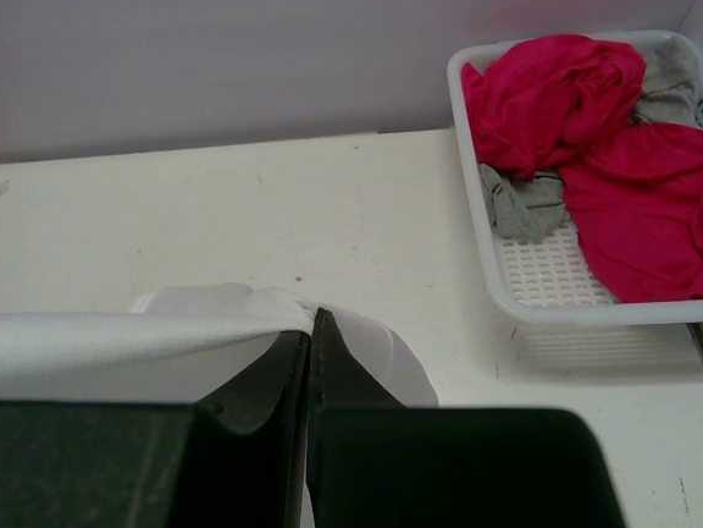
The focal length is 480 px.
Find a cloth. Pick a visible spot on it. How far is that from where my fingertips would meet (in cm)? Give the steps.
Where the fingertips would meet: at (314, 323), depth ≈ 14.9 cm
Cloth: at (560, 92), depth ≈ 50.0 cm
Forward = object depth - fingertip depth = 50.0 - 14.9 = 35.1 cm
Right of the fingertips ≈ 24.5 cm
Down from the fingertips ≈ -20.4 cm
Distance = sqrt(forward^2 + right^2 + down^2) = sqrt(35.1^2 + 24.5^2 + (-20.4)^2) = 47.4 cm
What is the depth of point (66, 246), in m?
0.60
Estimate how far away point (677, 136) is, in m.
0.46
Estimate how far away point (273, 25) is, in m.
0.52
